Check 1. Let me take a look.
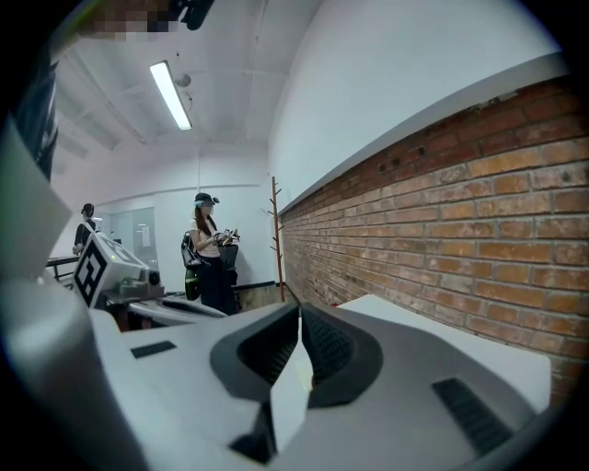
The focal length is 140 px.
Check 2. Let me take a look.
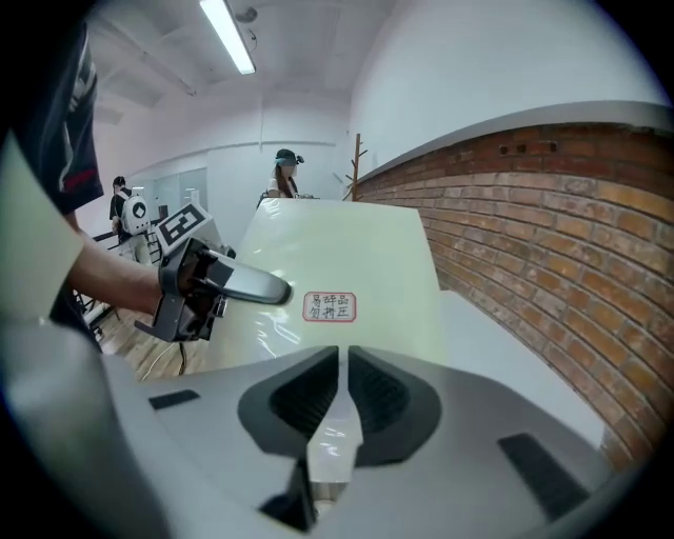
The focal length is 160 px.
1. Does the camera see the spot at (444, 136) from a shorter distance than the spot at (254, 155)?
Yep.
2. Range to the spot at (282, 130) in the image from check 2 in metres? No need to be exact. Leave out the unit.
2.0
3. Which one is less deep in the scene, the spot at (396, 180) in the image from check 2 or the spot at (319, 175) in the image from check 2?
spot at (396, 180) in the image from check 2
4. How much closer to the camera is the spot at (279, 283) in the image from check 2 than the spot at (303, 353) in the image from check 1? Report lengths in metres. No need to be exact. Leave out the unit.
0.2
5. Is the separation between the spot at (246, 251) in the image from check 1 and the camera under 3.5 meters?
Yep.
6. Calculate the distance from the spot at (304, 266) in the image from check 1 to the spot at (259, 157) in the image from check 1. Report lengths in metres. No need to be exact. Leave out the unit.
2.5
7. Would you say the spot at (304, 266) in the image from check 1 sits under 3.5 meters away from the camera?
Yep.
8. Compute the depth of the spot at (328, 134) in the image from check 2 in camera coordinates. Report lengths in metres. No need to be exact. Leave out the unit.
2.2
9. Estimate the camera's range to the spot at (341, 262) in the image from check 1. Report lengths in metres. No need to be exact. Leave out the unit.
0.9
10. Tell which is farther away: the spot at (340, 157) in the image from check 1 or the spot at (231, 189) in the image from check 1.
spot at (231, 189) in the image from check 1
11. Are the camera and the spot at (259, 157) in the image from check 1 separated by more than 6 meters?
Nope.
